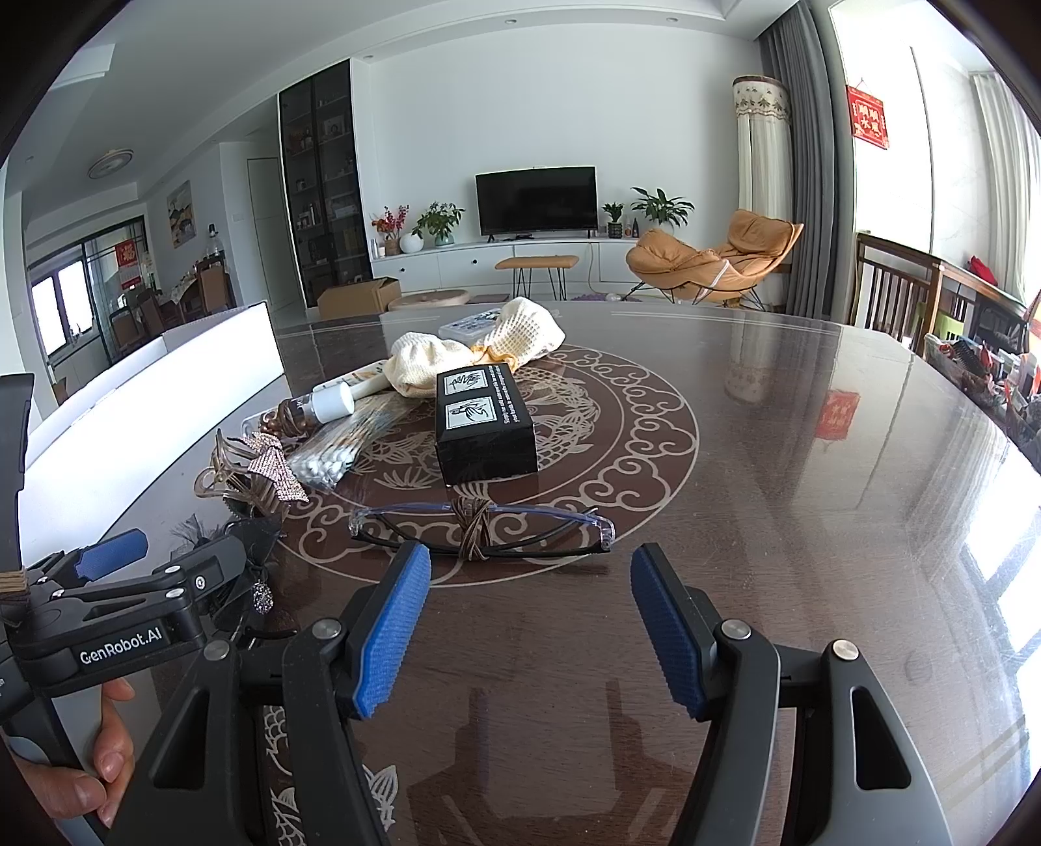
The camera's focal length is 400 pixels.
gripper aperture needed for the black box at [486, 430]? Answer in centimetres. roughly 5.7 centimetres
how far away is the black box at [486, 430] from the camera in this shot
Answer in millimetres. Estimated at 230 millimetres.
